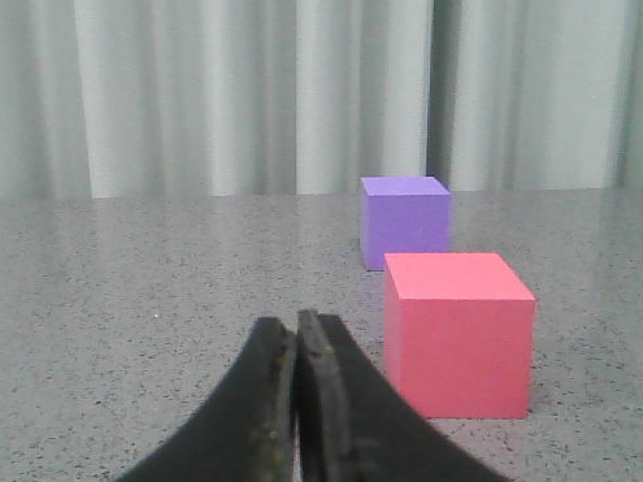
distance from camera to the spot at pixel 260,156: 73.5 cm
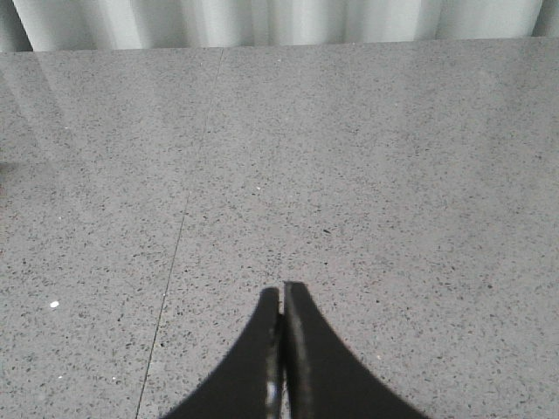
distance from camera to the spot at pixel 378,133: 45.9 cm
